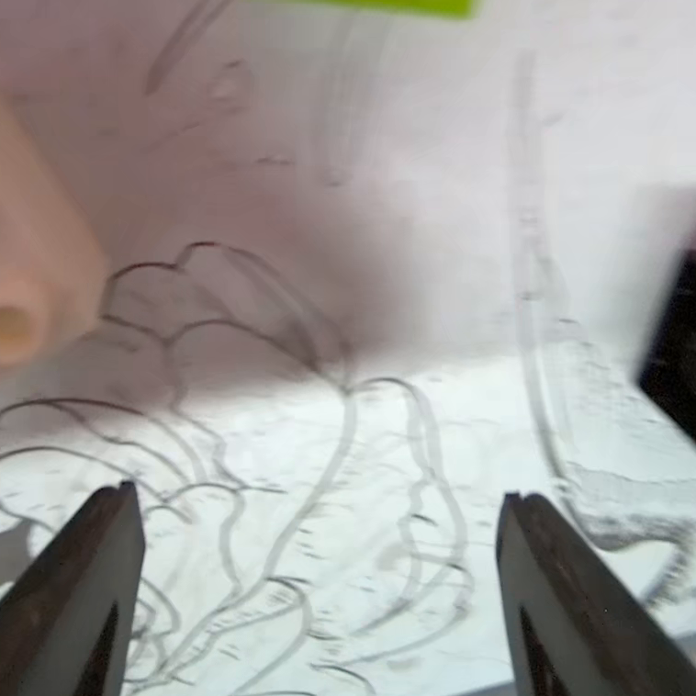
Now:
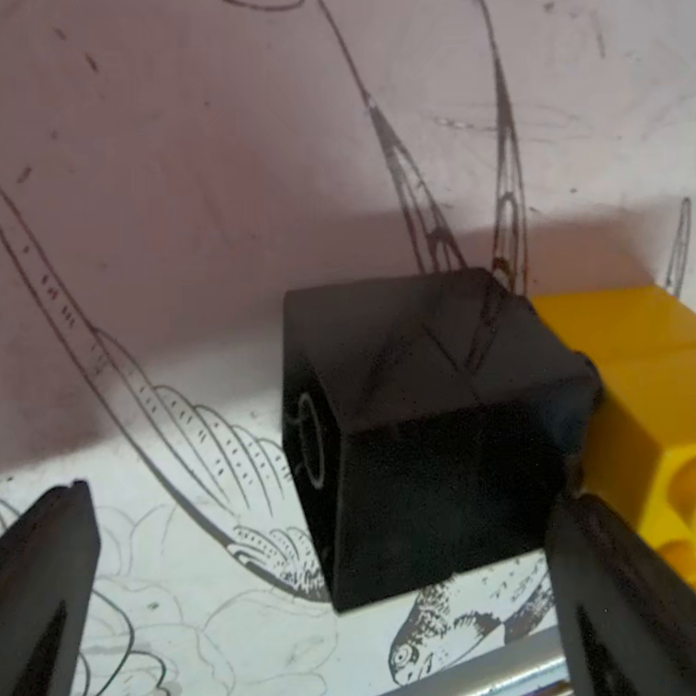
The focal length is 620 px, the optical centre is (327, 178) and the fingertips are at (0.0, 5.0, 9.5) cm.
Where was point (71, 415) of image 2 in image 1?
[499, 332]
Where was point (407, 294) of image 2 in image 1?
out of view
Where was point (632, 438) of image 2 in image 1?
out of view
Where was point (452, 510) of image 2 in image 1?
out of view
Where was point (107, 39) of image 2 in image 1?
[643, 24]
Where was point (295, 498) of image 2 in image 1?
[624, 440]
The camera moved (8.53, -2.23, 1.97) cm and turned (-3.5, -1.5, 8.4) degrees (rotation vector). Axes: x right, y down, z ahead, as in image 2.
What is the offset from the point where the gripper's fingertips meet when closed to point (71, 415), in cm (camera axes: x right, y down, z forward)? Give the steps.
In image 1: (499, 332)
Lens distortion: small
Corrected for the turn = (499, 332) rotated by (3.5, 1.5, -8.4) degrees = (532, 266)
Disparity in x = 532 − 71 = 461 px
Pixels from centre = 532 − 327 = 205 px
Depth = (focal length × move right − pixels from centre × move ahead) ÷ disparity = (620 × 8.53 − 205 × 1.97) ÷ 461 = (5288.6 − 403.85) ÷ 461 = 4884.75 ÷ 461 = 10.6 cm
Right of the camera ≈ -4.4 cm
Down from the camera ≈ 3.8 cm
Offset = (right, down, depth) − fingertips = (-4.4, 3.8, 10.6) − (0.0, 5.0, 9.5) = (-4.4, -1.2, 1.1) cm
Would the fingertips close on that exact spot? no
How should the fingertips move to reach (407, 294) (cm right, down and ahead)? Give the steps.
In image 1: out of view, so can't triangulate
Depth ≈ 10.5 cm
Right of the camera ≈ 1.3 cm
Down from the camera ≈ 1.8 cm
Offset = (right, down, depth) − fingertips = (1.3, 1.8, 10.5) − (0.0, 5.0, 9.5) = (1.3, -3.2, 1.0) cm
Would the fingertips close on that exact spot? no
